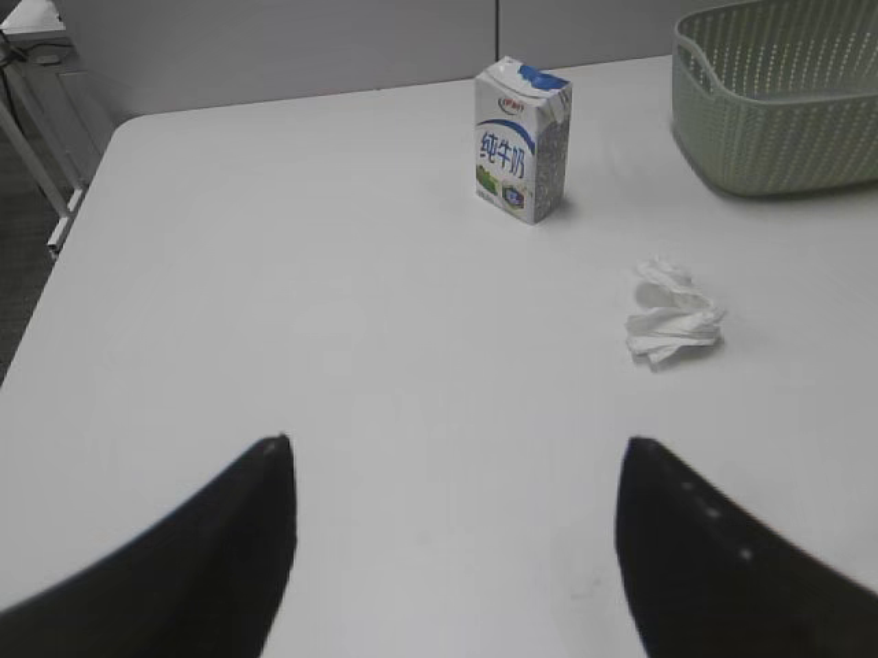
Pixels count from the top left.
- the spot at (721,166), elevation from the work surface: 2.7 centimetres
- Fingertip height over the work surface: 22.3 centimetres
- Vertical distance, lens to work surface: 33.1 centimetres
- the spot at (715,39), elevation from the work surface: 5.8 centimetres
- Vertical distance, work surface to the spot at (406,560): 0.0 centimetres
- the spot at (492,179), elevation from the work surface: 2.5 centimetres
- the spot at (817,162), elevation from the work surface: 3.4 centimetres
